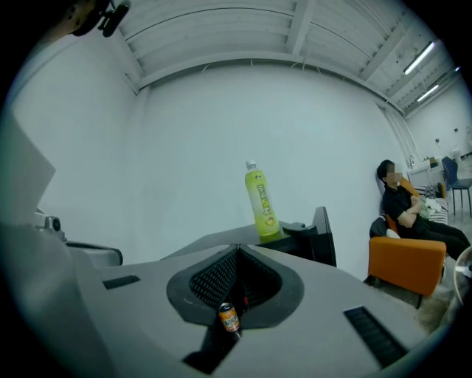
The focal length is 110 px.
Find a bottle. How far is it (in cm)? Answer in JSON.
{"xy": [256, 183], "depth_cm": 29.6}
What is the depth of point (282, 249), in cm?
21.8
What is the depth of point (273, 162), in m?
0.696
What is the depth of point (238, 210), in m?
0.638
